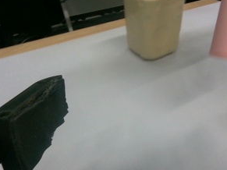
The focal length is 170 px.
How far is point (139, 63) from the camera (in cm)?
31.0
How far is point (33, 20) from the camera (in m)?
1.481
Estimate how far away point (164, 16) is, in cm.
26.4
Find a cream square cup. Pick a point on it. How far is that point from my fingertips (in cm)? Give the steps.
Where the fingertips would meet: at (148, 86), depth ≈ 11.2 cm
Cream square cup: at (154, 20), depth ≈ 26.0 cm
Forward = object depth - fingertip depth = 26.0 - 11.2 = 14.8 cm
Right of the fingertips ≈ 2.3 cm
Down from the fingertips ≈ -9.3 cm
Distance = √(forward² + right² + down²) = √(14.8² + 2.3² + (-9.3)²) = 17.6 cm
